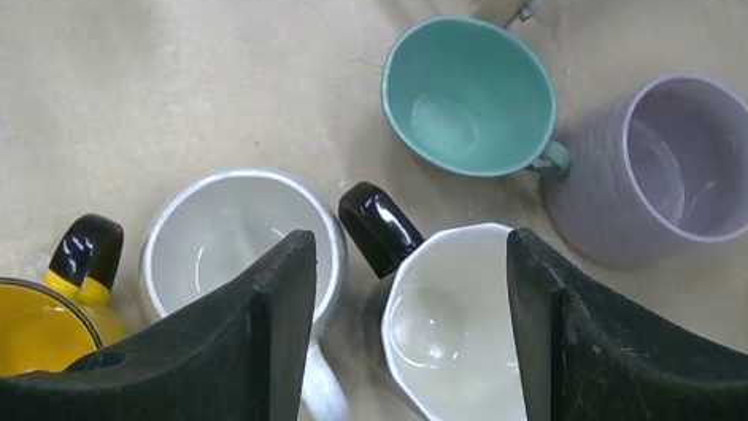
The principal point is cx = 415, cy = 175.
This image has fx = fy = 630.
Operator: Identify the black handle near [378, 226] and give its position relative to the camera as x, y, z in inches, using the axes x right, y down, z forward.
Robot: -0.6, 0.8, 10.2
